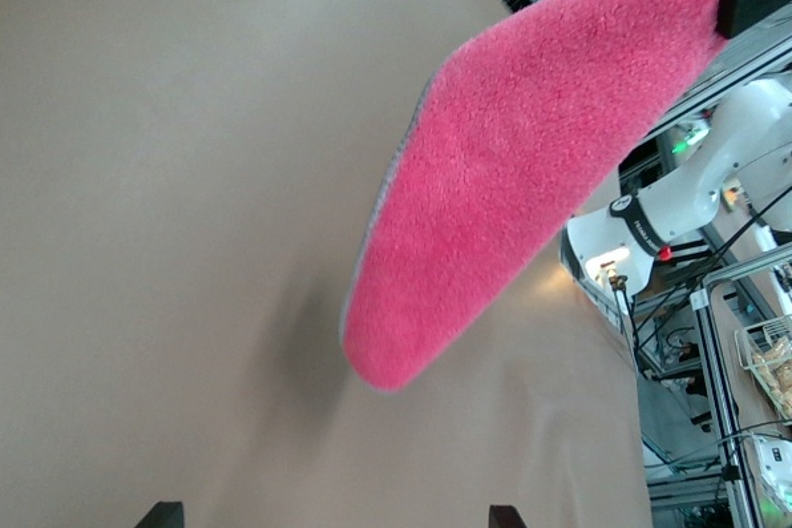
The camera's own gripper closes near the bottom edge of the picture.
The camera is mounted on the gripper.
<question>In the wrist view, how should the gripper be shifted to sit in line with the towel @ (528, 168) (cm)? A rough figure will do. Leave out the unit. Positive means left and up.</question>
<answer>[-8, 12]</answer>
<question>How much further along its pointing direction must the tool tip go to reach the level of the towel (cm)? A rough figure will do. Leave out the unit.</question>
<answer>7</answer>
